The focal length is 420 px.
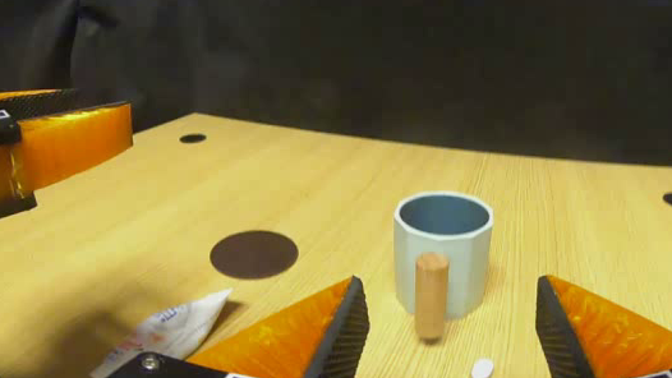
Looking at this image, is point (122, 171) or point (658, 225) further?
point (122, 171)

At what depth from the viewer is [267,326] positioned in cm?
12.6

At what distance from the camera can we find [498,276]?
330 millimetres

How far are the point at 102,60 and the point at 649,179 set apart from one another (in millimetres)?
993

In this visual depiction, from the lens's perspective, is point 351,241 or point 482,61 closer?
point 351,241

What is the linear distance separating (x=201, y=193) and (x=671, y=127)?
0.672 meters

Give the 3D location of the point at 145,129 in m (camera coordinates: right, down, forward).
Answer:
(-0.409, -0.115, 0.792)

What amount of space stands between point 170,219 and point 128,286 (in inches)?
5.22

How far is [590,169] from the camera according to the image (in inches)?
19.91

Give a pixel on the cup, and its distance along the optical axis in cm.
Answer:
[447, 244], 24.6 cm

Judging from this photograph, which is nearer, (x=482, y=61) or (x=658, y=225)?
(x=658, y=225)

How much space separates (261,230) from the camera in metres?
0.433

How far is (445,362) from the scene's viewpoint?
25.1 centimetres

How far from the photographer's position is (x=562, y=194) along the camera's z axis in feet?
1.474

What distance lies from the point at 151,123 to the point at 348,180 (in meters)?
0.499

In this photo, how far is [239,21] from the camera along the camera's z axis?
0.672 m

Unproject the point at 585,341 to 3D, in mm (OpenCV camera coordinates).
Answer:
(65, 54, 94)

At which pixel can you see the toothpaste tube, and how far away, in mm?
(162,331), 267 mm

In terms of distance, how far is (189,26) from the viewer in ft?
2.406
